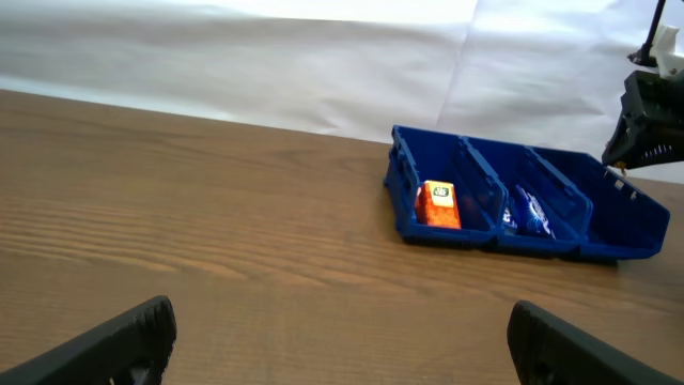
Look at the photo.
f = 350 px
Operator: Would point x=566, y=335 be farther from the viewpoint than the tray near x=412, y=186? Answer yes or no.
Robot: no
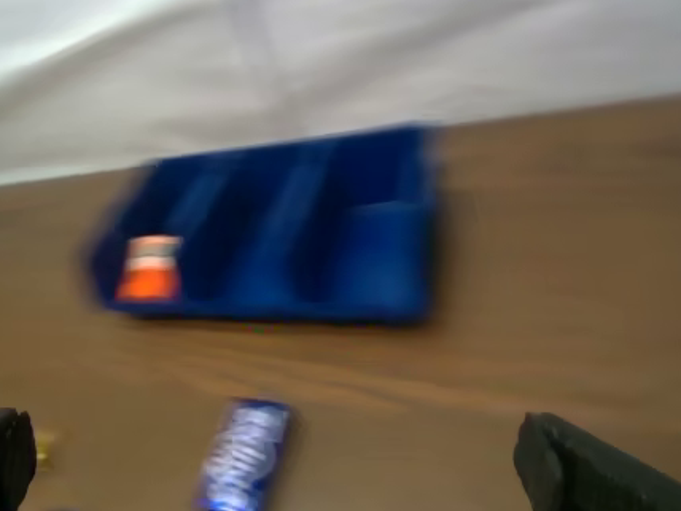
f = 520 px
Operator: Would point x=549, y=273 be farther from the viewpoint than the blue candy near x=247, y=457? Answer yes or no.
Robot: yes
